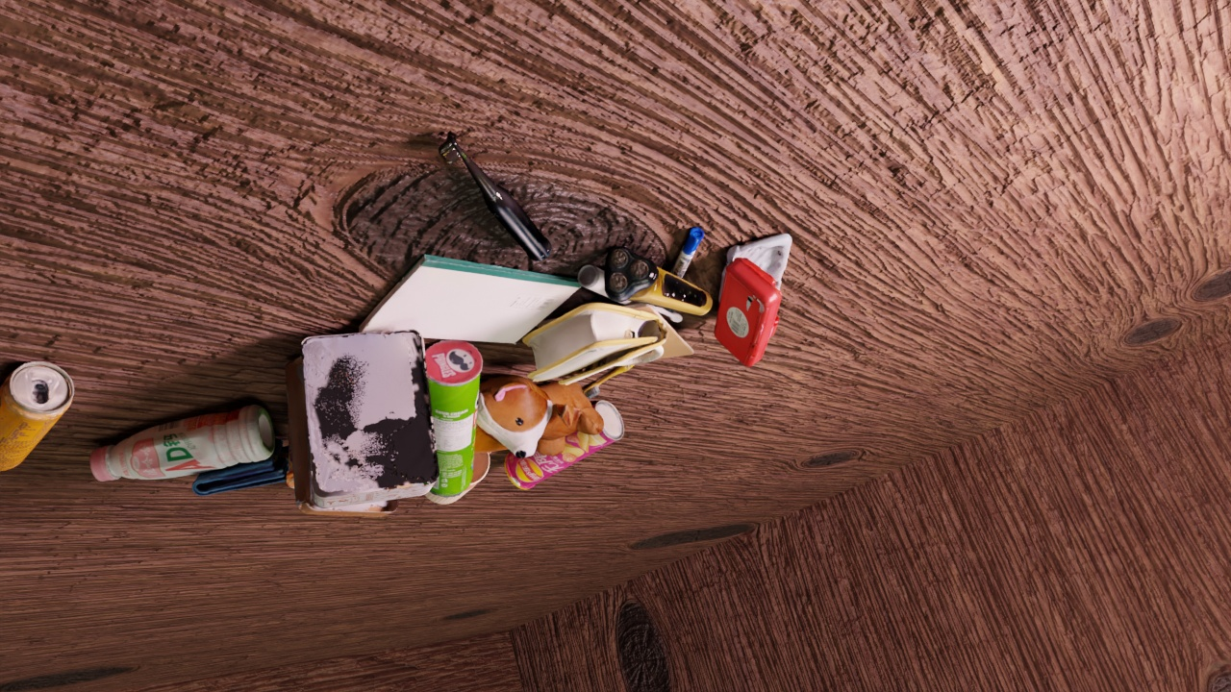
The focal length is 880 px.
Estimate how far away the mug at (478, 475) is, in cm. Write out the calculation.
Edge pixels: (433, 502), (489, 455)
Physical size across the view ~ 11.6 cm
Size in pixels = sqrt((489 - 433)**2 + (502 - 455)**2) = 73 px
Depth = focal length * physical size / size in pixels = 880 * 11.6 / 73 = 139.8 cm
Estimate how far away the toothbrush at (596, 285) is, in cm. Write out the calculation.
Edge pixels: (578, 272), (683, 318)
Physical size across the view ~ 13.8 cm
Size in pixels = sqrt((683 - 578)**2 + (318 - 272)**2) = 115 px
Depth = focal length * physical size / size in pixels = 880 * 13.8 / 115 = 105.6 cm
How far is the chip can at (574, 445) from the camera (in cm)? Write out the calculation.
Edge pixels: (509, 479), (620, 412)
Physical size across the view ~ 21.2 cm
Size in pixels = sqrt((620 - 509)**2 + (479 - 412)**2) = 130 px
Depth = focal length * physical size / size in pixels = 880 * 21.2 / 130 = 143.5 cm
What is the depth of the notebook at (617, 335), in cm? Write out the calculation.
Edge pixels: (534, 374), (692, 349)
Physical size across the view ~ 20.7 cm
Size in pixels = sqrt((692 - 534)**2 + (374 - 349)**2) = 160 px
Depth = focal length * physical size / size in pixels = 880 * 20.7 / 160 = 113.8 cm
